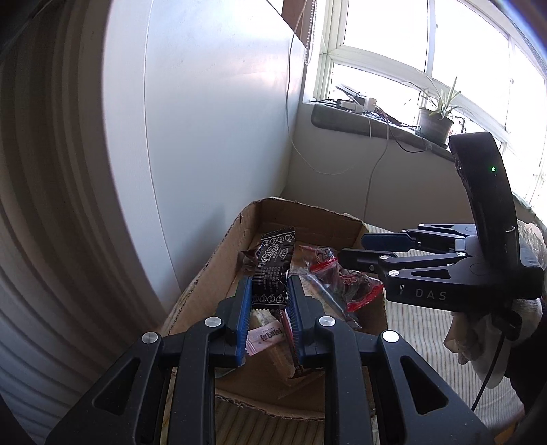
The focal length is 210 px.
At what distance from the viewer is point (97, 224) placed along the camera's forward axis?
0.142 metres

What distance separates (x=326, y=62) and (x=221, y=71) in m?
1.266

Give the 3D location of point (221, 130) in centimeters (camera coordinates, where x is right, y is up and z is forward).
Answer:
(-5.7, 11.6, 23.1)

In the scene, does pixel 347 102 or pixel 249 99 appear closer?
pixel 249 99

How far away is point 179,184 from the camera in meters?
0.186

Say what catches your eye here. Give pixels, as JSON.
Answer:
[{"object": "potted plant", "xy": [438, 119]}]

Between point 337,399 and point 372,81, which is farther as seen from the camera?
point 372,81

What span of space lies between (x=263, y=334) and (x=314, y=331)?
3.88 inches

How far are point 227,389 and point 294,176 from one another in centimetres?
69.7

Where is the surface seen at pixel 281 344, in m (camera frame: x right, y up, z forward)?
(0.011, -0.096, 0.154)

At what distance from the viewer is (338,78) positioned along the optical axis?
1074mm

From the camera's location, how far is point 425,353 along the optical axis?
0.172 m

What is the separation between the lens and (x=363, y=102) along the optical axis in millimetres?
596

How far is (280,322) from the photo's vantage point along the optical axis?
16.9 cm

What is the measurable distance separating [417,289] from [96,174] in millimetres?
213

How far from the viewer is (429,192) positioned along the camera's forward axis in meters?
0.587

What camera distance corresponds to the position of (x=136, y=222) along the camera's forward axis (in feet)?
0.436

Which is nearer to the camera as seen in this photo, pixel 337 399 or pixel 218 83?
pixel 337 399
